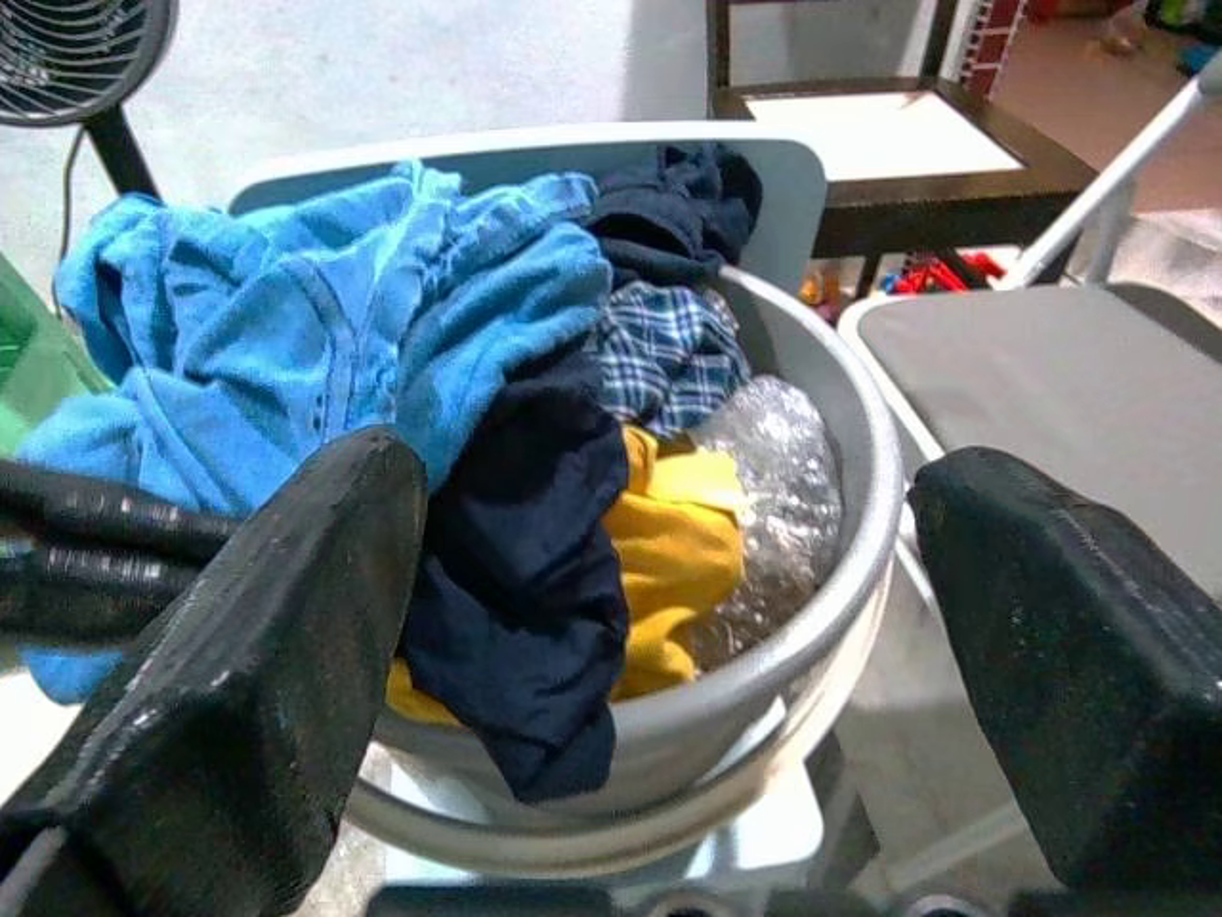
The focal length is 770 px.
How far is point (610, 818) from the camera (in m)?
0.339
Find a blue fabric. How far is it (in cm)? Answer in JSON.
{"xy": [270, 333], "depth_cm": 24.4}
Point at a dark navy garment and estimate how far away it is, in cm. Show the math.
Position in the image: (516, 631)
Edge pixels: (499, 767), (546, 361)
Size in pixels = √((546 - 499)² + (767 - 361)²) = 409 px
Physical size ≈ 13.6 cm
Distance = focal length · physical size / size in pixels = 770 · 13.6 / 409 = 25.6 cm
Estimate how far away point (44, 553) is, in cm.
16.8
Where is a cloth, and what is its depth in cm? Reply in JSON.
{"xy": [663, 342], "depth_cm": 35.5}
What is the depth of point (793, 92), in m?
1.129
